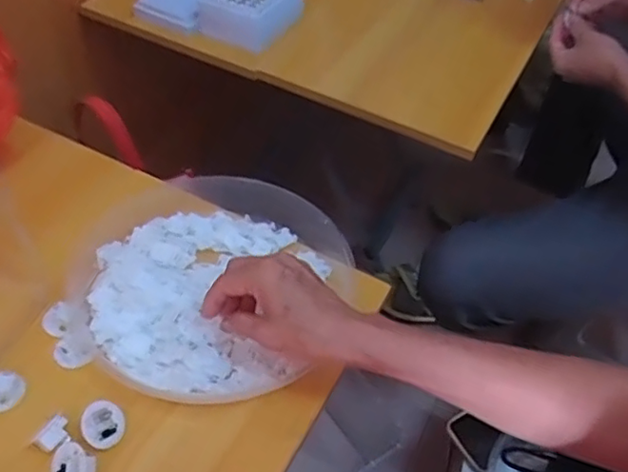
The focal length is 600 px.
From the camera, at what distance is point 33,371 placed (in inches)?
18.09

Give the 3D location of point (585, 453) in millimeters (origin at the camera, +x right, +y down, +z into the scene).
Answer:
(178, 143, 393)

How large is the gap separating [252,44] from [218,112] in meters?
0.275

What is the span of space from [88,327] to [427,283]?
15.86 inches

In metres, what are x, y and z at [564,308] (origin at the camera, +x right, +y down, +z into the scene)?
(0.311, 0.090, 0.742)

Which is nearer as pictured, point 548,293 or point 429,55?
point 548,293

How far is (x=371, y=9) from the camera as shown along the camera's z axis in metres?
1.054

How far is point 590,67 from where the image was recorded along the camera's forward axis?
76.3 cm

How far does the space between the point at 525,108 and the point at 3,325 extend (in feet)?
4.570

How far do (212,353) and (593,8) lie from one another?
72.3 cm

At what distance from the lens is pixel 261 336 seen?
42.2 centimetres

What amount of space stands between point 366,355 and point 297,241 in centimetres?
19.2

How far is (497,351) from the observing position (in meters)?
0.406

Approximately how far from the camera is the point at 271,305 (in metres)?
0.418

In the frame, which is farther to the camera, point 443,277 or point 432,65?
point 432,65

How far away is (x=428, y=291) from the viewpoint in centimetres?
72.6

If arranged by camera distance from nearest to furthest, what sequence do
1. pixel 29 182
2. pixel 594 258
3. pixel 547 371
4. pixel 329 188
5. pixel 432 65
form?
pixel 547 371, pixel 29 182, pixel 594 258, pixel 432 65, pixel 329 188

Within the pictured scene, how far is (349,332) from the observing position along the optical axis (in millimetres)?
405

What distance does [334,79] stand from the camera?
117.5 cm

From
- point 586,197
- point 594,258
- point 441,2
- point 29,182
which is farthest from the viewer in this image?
point 441,2

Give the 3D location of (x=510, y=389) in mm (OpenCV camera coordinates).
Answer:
(128, 100, 391)

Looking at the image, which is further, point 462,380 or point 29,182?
point 29,182

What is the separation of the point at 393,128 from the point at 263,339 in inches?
15.36
